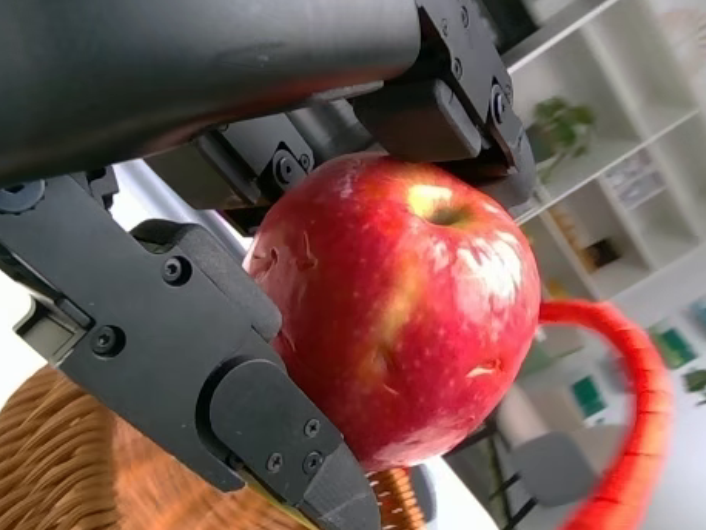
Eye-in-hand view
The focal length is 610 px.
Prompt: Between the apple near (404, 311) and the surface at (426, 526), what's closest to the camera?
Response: the apple near (404, 311)

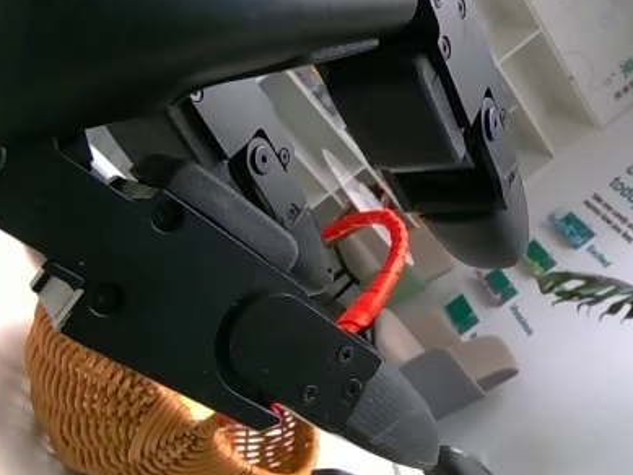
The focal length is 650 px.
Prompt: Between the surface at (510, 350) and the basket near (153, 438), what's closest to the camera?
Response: the basket near (153, 438)

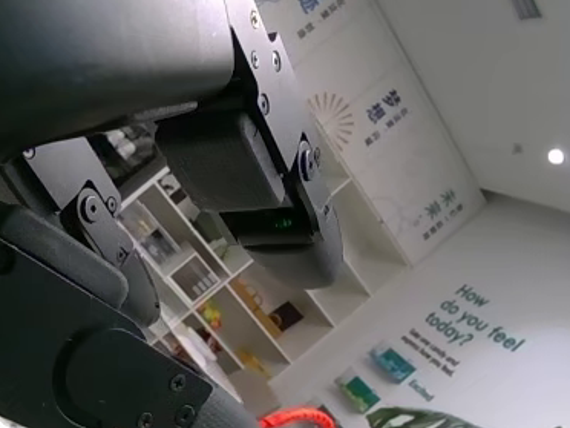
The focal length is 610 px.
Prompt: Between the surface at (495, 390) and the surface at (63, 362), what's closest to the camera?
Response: the surface at (63, 362)

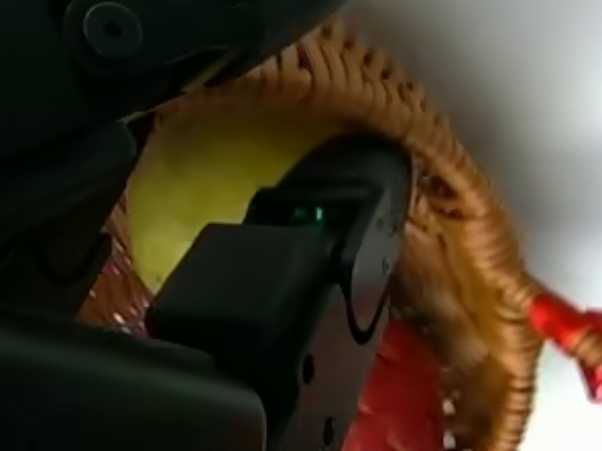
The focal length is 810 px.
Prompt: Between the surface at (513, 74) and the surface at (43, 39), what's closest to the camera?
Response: the surface at (43, 39)

